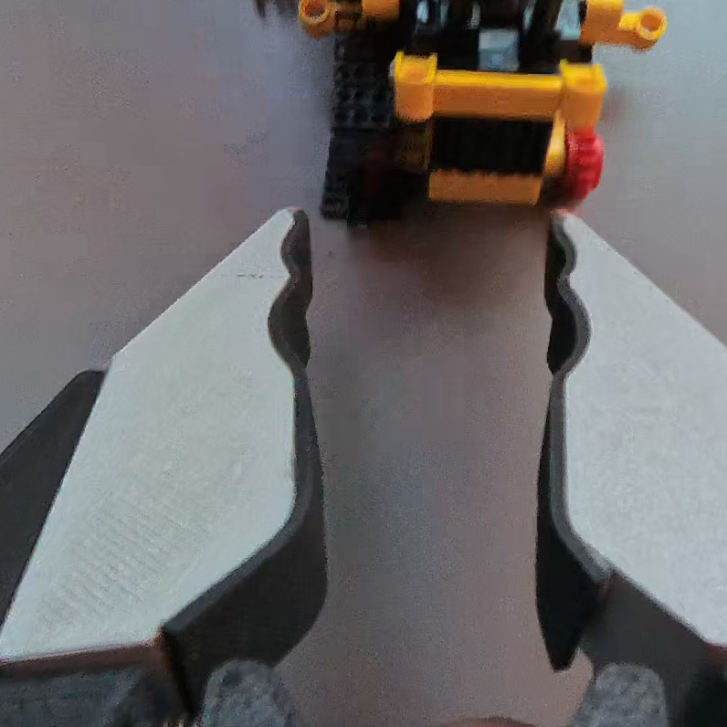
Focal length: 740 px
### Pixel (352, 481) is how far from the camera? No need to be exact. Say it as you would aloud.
seven inches

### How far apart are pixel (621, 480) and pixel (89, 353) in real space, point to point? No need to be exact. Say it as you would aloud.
six inches

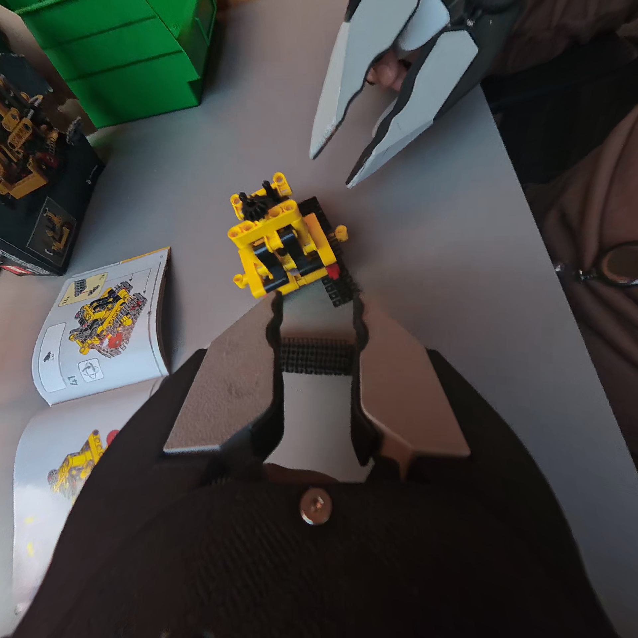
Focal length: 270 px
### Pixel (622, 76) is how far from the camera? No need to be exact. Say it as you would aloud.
fourteen inches

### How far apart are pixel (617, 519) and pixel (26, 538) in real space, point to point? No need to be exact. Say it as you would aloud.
thirteen inches

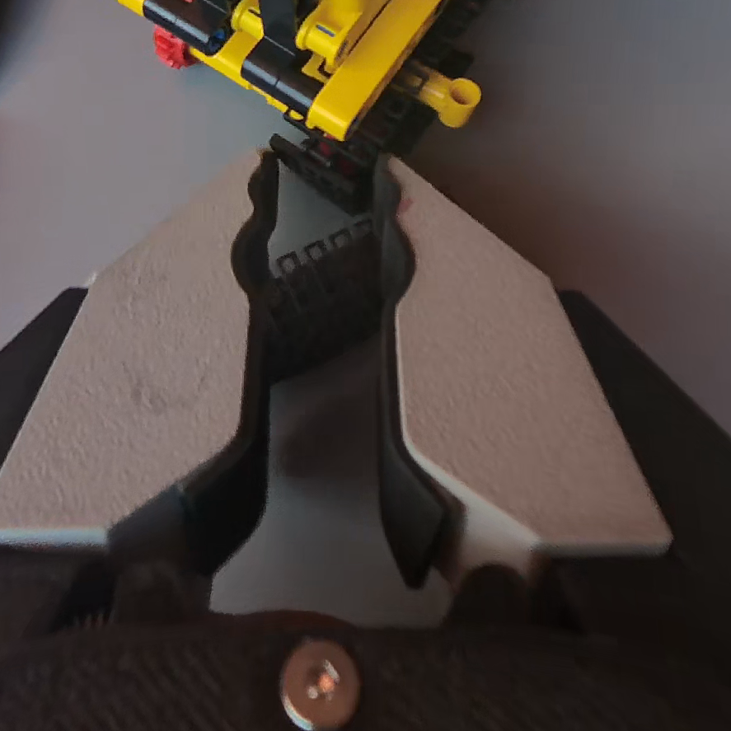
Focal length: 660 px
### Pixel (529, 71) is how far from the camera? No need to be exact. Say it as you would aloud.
six inches

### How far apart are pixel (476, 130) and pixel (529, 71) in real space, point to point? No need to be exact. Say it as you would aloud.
one inch

